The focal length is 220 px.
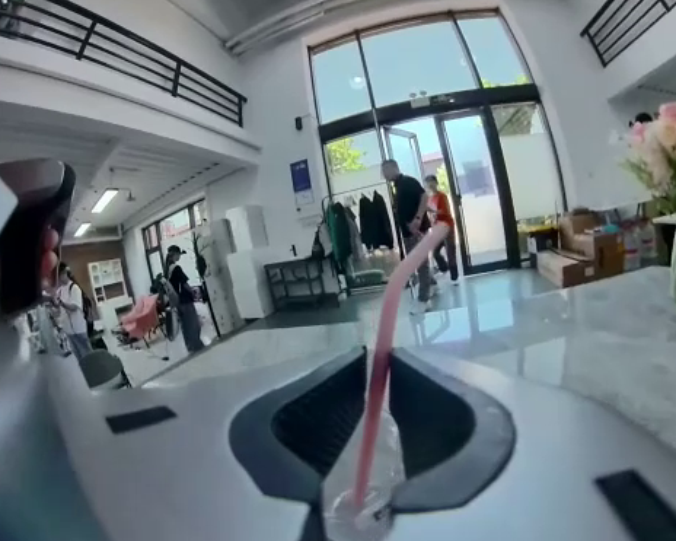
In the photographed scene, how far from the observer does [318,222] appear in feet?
10.136

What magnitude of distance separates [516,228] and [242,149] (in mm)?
4164

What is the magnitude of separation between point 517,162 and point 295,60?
385.8 cm

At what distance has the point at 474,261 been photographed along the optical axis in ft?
9.013

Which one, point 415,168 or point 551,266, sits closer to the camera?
point 551,266

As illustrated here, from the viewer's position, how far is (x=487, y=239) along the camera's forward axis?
2612 millimetres

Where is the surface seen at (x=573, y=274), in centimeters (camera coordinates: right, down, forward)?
(225.2, 13.5, 141.4)

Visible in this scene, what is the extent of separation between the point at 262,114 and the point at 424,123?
257.0 centimetres

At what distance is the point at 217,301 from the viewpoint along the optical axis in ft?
10.883

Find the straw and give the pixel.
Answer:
(388,317)

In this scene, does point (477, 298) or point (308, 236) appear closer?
point (477, 298)

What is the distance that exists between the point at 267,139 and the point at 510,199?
376.8cm

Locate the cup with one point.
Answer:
(350, 522)

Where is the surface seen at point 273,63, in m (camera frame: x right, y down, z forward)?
(-1.271, -3.407, 2.762)

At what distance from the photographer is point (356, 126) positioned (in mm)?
2769

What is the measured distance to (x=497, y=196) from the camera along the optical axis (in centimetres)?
240.7

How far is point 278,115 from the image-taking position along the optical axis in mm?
2931

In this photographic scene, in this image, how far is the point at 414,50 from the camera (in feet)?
7.312

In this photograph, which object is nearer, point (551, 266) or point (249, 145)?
point (551, 266)
